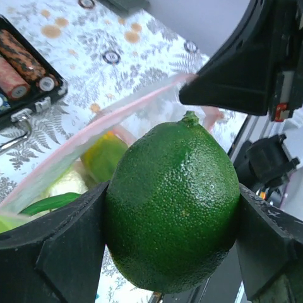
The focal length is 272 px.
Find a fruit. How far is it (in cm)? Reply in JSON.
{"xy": [171, 183], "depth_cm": 10.6}
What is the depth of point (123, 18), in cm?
67.9
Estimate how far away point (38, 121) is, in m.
0.49
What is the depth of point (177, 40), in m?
0.71
